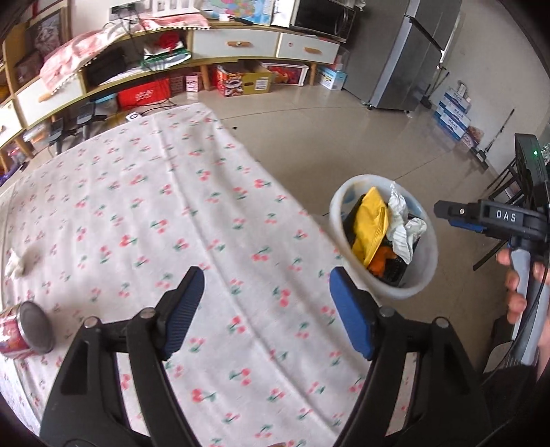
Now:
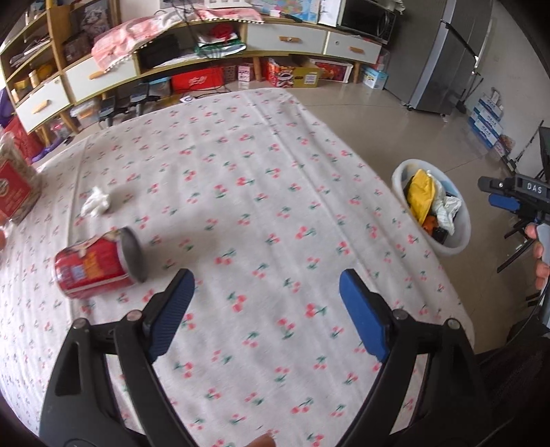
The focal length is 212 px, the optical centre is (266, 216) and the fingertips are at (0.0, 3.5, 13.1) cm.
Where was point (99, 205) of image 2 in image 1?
[16, 268]
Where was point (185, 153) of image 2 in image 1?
[80, 205]
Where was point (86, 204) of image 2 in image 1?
[7, 265]
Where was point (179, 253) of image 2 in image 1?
[73, 324]
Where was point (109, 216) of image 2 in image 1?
[25, 278]
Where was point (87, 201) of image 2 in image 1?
[8, 262]
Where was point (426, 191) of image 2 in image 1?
[376, 223]
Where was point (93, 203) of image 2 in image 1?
[12, 265]
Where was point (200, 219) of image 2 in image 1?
[87, 288]
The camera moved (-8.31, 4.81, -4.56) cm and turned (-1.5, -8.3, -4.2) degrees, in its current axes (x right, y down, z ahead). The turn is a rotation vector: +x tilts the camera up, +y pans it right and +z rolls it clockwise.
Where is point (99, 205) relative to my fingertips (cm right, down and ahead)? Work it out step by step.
Same point in image 1: (16, 268)
Lens distortion: too large to triangulate
Depth ≈ 18.5 cm
Right of the camera ≈ -18.8 cm
Down from the camera ≈ -1.2 cm
Offset = (right, down, depth) - fingertips = (-18.8, -1.2, 18.5) - (0.0, 3.5, 13.1) = (-18.8, -4.7, 5.4) cm
Between the fingers? no
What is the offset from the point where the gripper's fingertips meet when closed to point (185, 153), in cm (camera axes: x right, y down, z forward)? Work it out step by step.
Same point in image 1: (80, 205)
Lens distortion: too large to triangulate
Depth ≈ 24.9 cm
Right of the camera ≈ -10.3 cm
Down from the camera ≈ -8.0 cm
Offset = (right, down, depth) - fingertips = (-10.3, -8.0, 24.9) - (0.0, 3.5, 13.1) = (-10.3, -11.5, 11.8) cm
Between the fingers? no
